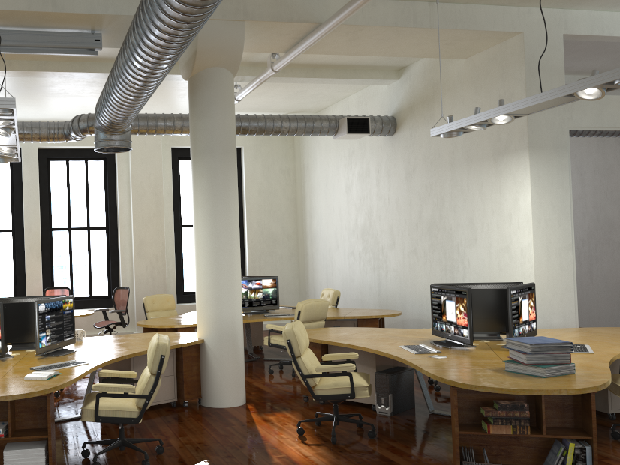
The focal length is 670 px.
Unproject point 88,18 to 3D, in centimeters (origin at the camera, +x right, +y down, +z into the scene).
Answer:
(-224, -221, 657)

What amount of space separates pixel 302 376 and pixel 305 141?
8.97 meters

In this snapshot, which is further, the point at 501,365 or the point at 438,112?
the point at 438,112

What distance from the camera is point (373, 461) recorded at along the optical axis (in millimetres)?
5376

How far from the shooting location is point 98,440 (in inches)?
228

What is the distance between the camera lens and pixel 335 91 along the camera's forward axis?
12.0 m

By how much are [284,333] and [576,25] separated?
5.52 m

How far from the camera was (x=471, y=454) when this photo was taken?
5035 mm

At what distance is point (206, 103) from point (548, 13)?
429 cm

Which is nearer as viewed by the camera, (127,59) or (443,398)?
(127,59)

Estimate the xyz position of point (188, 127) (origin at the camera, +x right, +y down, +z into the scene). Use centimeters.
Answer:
(-178, -154, 968)

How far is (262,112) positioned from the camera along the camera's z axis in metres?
13.3

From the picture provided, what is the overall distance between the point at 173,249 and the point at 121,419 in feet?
29.0

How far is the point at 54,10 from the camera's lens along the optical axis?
20.7 ft

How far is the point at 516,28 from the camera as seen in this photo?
8467 millimetres

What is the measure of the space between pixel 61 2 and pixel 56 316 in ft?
10.3

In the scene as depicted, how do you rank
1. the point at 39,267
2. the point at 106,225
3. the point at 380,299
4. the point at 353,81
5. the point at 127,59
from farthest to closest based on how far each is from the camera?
the point at 106,225
the point at 39,267
the point at 380,299
the point at 353,81
the point at 127,59

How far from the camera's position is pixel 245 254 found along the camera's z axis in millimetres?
14387

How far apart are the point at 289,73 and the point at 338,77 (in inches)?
31.3

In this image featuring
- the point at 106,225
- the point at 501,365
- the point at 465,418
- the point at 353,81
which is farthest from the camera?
the point at 106,225

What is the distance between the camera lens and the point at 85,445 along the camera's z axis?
5.27 meters

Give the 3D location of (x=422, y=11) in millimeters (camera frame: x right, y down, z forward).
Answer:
(1223, -2491, 7976)

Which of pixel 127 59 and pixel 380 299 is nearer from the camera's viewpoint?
pixel 127 59
